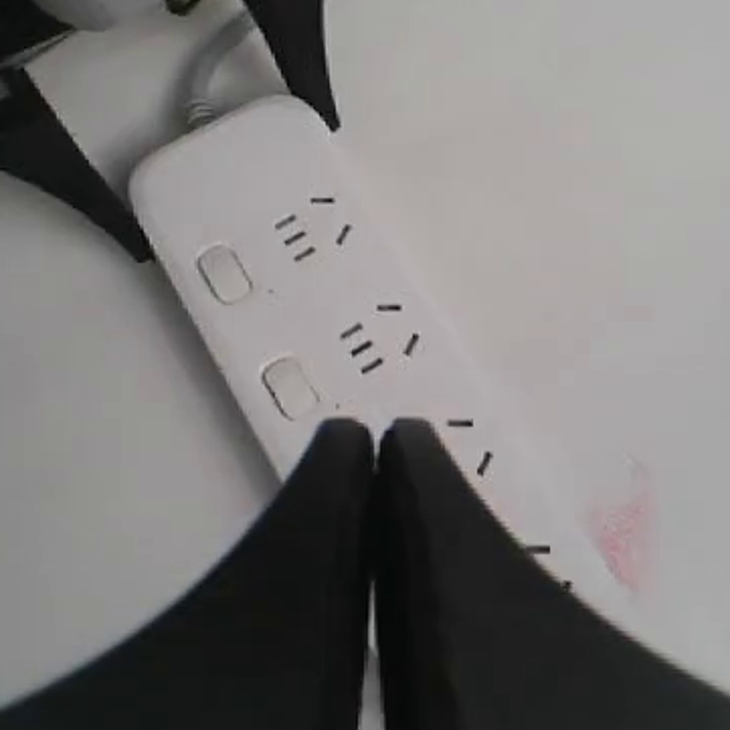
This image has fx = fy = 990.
Q: Left or right of the gripper: the strip at pixel (326, 308)? Answer in a sentence.
A: For the strip at pixel (326, 308), it's left.
Q: Forward gap along the gripper's pointing direction between gripper tips and the strip at pixel (326, 308) (centimeters)? Tell me briefly.
A: Close to 18.4 centimetres.
